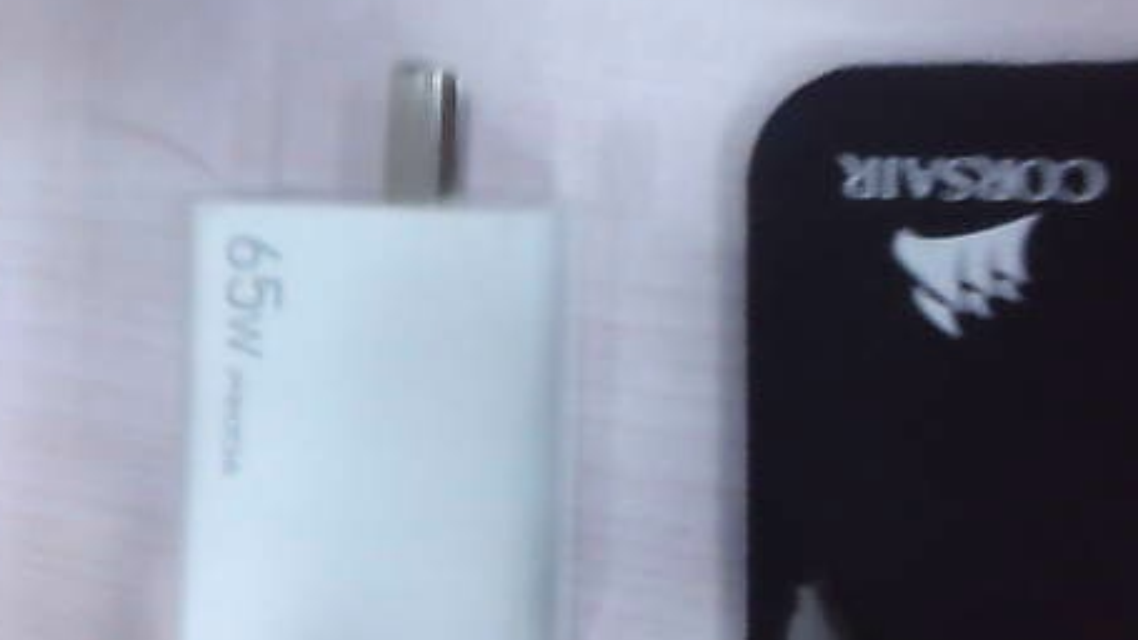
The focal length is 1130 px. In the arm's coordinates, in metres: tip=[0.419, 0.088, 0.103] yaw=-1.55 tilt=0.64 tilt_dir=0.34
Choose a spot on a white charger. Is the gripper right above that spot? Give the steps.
White charger: at (373, 423)
Where the gripper would land: (457, 491)
Offset right in the image ≈ -0.011 m
Offset up in the image ≈ 0.007 m
Image right, in the arm's axes = (cos(yaw), sin(yaw)) = (cos(-1.55), sin(-1.55)) = (0.021, -1.000)
Image up, in the arm's axes = (-sin(yaw), cos(yaw)) = (1.000, 0.021)
Move = offset right · image right + offset up · image up = -0.011 · (0.021, -1.000) + 0.007 · (1.000, 0.021) = (0.007, 0.011) m
Goal = tip + move = (0.419, 0.088) + (0.007, 0.011) = (0.426, 0.099) m
Length of the move = √(0.007² + 0.011²) = 0.013 m
Lined up (within 0.02 m)? 0.013 < 0.02, so yes
